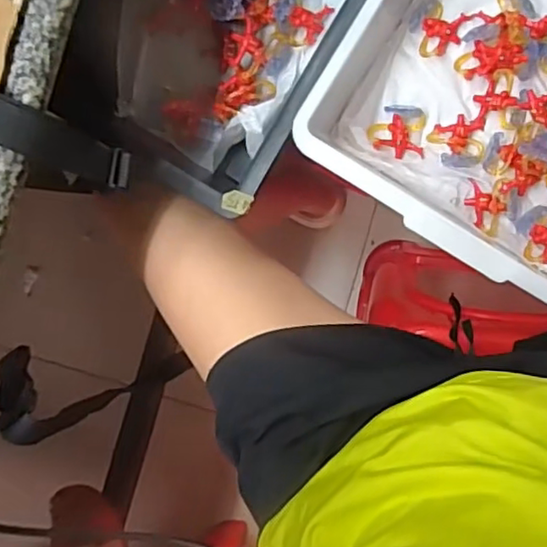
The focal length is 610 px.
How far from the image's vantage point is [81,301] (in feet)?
4.300

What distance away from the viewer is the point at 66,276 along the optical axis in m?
1.297

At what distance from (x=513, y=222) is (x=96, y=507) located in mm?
865

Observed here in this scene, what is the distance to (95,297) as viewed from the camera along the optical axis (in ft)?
4.313

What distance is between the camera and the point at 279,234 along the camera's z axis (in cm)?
109.4

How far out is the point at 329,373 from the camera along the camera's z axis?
0.515 meters

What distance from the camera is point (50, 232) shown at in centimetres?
127.2

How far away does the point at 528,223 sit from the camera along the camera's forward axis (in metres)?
0.539

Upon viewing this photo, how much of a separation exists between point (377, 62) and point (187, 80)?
19.0 cm

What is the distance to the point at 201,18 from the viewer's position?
1.997 ft

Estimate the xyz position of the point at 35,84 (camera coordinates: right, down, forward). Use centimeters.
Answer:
(-14.1, -12.1, 41.0)

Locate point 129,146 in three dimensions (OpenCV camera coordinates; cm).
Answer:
(-13.0, -12.6, 61.9)

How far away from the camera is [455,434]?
0.395 meters

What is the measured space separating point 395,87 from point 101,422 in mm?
778

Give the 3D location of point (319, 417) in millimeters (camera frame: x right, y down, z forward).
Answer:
(43, 113, 508)
